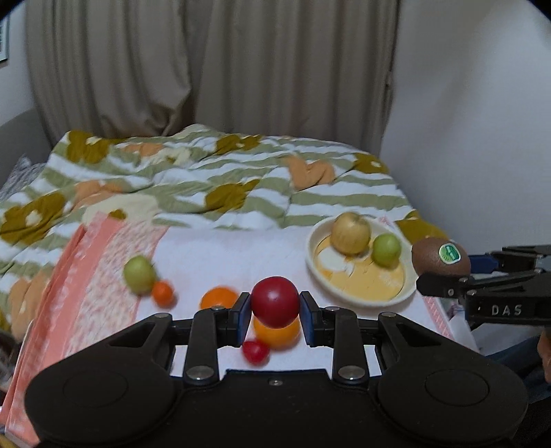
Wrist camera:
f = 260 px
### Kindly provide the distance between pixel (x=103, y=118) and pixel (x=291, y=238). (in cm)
around 135.7 cm

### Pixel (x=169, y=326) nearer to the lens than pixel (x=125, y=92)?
yes

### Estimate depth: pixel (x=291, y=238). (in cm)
around 46.4 cm

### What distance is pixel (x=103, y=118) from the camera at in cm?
around 108.1 cm

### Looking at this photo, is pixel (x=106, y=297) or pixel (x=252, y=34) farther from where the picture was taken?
pixel (x=252, y=34)

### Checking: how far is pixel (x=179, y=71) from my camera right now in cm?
around 101.1 cm

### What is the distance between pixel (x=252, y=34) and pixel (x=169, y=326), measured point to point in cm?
around 143.0 cm

